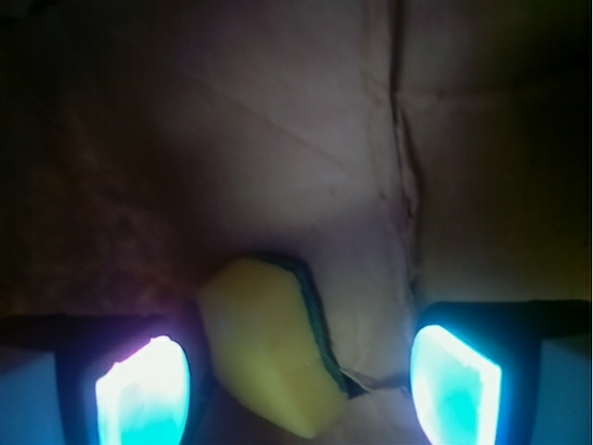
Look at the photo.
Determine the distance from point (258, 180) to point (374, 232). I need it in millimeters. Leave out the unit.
38
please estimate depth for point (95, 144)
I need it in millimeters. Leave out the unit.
100
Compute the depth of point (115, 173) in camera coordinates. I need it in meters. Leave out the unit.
0.103
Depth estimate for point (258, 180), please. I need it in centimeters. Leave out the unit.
9.5
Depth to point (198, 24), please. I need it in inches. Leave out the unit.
3.1
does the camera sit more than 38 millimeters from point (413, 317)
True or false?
true
